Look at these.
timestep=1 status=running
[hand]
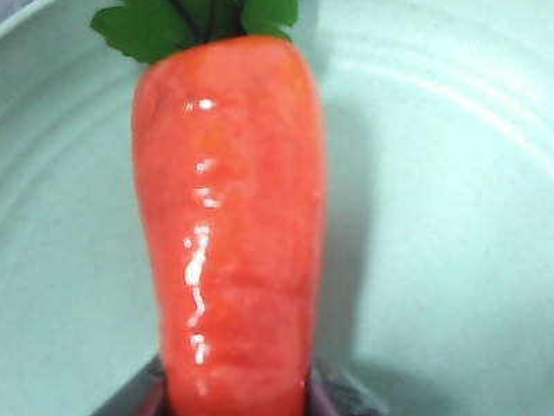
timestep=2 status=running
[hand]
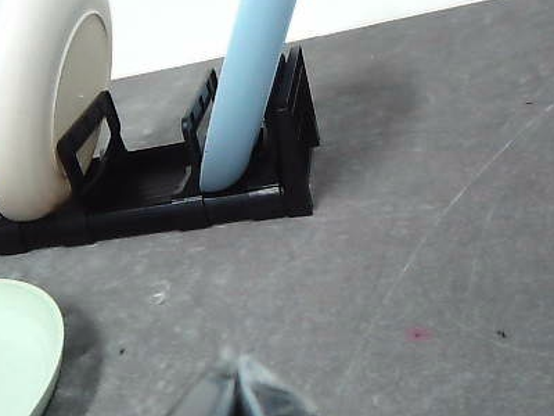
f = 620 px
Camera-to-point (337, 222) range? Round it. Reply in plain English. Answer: Point (337, 222) sits 0.40 m from the camera.
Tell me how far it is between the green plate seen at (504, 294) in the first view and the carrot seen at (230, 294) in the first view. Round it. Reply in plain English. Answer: The estimated distance from the carrot seen at (230, 294) in the first view to the green plate seen at (504, 294) in the first view is 0.06 m.
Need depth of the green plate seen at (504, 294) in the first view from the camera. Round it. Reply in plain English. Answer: The green plate seen at (504, 294) in the first view appears at a camera distance of 0.14 m.
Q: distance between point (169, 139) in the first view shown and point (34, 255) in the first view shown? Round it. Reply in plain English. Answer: The Euclidean distance from point (169, 139) in the first view shown to point (34, 255) in the first view shown measures 0.06 m.
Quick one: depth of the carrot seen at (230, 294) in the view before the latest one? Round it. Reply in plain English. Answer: Measured from the camera, the carrot seen at (230, 294) in the view before the latest one is 0.11 m away.
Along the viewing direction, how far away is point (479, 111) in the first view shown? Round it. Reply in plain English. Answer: The distance from the camera to point (479, 111) in the first view shown comes out to 0.15 m.
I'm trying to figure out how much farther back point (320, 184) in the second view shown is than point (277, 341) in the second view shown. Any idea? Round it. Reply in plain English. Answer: Along the depth axis, point (320, 184) in the second view shown lies beyond point (277, 341) in the second view shown by 0.13 m.
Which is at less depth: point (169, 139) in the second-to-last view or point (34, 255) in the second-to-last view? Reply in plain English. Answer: Comparing point (169, 139) in the second-to-last view and point (34, 255) in the second-to-last view, the smaller distance from the camera belongs to point (169, 139) in the second-to-last view.
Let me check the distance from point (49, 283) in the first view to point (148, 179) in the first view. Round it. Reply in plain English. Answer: Point (148, 179) in the first view lies at a distance from point (49, 283) in the first view of about 0.05 m.
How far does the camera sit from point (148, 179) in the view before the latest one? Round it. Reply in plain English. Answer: Point (148, 179) in the view before the latest one sits 0.12 m from the camera.
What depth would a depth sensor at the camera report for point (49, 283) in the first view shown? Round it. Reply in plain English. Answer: The distance between the lens and point (49, 283) in the first view shown is 0.15 m.
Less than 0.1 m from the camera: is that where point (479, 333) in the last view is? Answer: no
